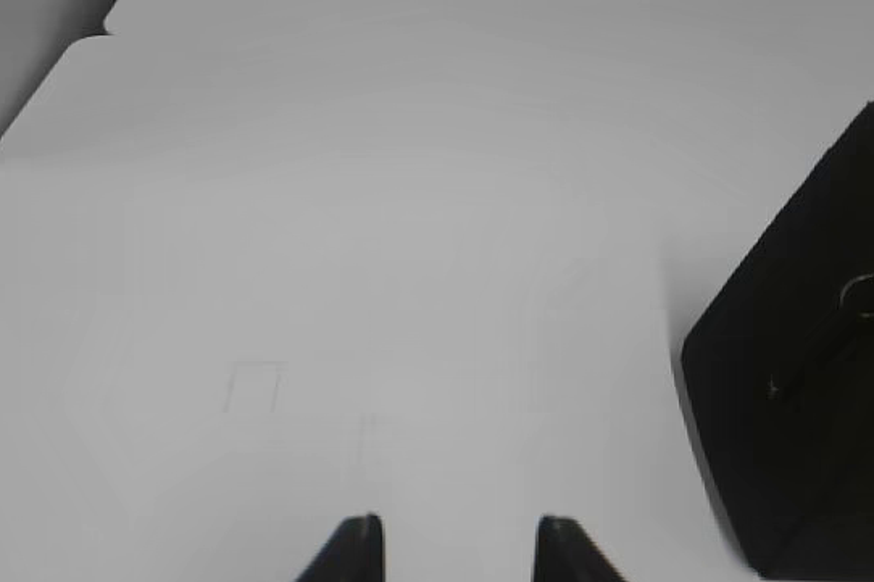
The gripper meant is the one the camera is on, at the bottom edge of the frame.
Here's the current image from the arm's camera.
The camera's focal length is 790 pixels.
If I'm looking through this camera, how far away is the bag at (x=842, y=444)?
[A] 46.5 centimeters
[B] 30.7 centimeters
[B]

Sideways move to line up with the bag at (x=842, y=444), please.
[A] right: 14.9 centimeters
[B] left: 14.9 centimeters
[A]

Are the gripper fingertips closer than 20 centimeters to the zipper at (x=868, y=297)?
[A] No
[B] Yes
[A]

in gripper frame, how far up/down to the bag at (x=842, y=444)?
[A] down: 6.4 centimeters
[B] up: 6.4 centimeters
[A]

